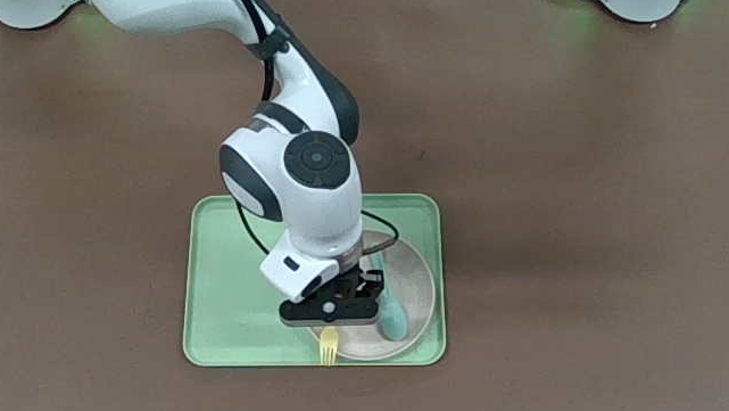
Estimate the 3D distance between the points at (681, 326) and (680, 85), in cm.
41.3
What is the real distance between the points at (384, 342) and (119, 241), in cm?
43.7
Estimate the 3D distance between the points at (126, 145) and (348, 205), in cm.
57.2
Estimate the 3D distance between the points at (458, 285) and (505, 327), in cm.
9.2
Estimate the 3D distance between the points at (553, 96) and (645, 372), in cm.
46.6
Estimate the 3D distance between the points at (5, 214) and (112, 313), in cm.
25.1
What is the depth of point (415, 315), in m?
1.089
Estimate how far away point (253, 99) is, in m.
1.242
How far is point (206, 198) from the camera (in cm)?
118.3
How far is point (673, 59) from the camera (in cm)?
126.0
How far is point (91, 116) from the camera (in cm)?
124.3
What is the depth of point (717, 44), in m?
1.268
